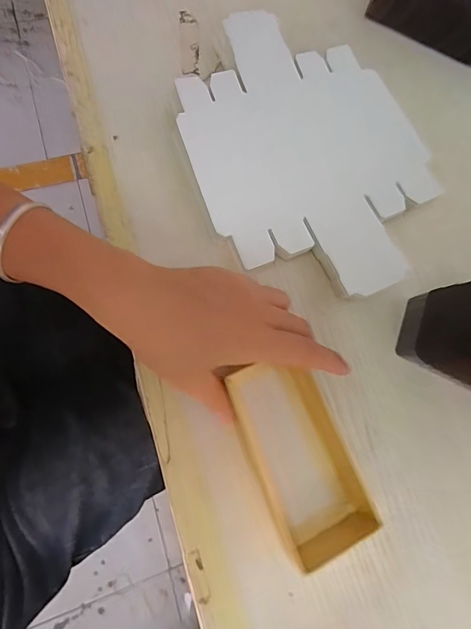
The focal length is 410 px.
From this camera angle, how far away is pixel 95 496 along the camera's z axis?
1.352 feet

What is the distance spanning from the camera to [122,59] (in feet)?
1.014

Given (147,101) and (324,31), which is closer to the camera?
(147,101)

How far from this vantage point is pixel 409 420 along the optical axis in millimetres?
347

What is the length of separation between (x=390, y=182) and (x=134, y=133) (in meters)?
0.211

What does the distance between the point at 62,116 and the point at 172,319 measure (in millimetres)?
1008

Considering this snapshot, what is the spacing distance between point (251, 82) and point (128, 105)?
0.104 m

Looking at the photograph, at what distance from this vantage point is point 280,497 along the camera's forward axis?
0.309 meters

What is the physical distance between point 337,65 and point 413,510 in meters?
0.347

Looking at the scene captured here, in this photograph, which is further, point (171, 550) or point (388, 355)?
point (171, 550)

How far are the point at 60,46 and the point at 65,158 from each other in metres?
0.724

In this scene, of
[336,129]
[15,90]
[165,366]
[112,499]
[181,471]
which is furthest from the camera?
[15,90]

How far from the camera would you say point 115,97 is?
0.304 m

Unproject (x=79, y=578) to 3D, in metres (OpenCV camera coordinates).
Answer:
(-0.335, 0.527, 0.959)

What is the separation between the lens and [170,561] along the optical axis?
989 mm

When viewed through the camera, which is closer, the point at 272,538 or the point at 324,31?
the point at 272,538

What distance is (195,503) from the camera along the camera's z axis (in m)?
0.301

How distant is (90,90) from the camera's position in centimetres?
29.8

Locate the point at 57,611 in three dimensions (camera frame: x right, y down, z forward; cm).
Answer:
(-37.0, 57.5, 93.7)

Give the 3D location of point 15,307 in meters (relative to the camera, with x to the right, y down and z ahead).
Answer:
(-0.233, -0.010, 0.416)

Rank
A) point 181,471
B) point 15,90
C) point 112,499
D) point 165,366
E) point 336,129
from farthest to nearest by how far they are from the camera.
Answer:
point 15,90
point 112,499
point 336,129
point 181,471
point 165,366

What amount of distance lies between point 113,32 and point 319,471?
0.377 metres

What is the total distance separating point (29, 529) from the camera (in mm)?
405
